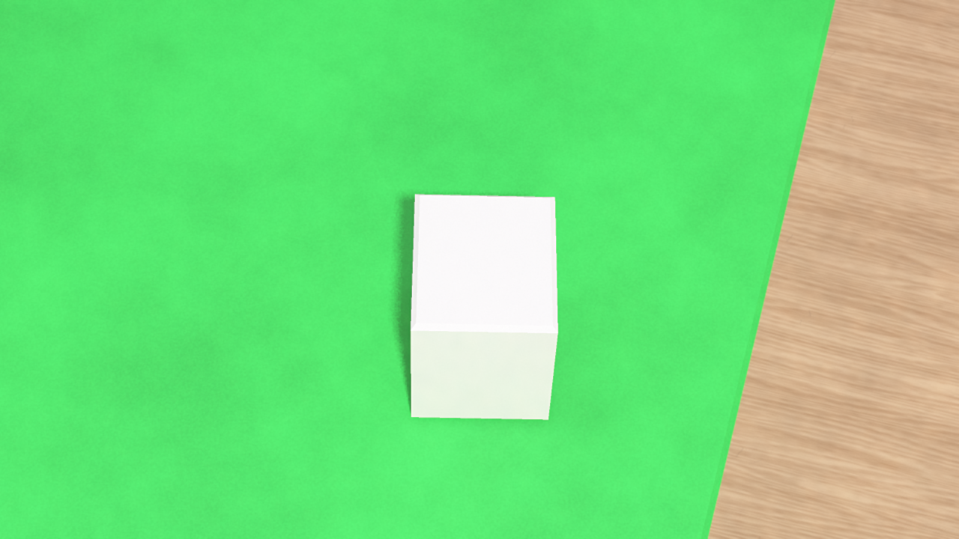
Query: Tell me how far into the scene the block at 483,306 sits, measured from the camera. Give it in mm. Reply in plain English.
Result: Maybe 518 millimetres.
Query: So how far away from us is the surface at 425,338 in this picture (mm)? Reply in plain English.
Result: The surface at 425,338 sits about 518 millimetres away.
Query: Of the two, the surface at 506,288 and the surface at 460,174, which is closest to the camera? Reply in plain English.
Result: Pretty sure it's the surface at 506,288.
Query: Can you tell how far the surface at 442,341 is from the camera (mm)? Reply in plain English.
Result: About 519 millimetres from the camera.
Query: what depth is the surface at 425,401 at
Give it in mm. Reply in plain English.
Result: The camera is 546 millimetres from the surface at 425,401.
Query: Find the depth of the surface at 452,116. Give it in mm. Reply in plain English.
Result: It's roughly 620 millimetres from the lens.
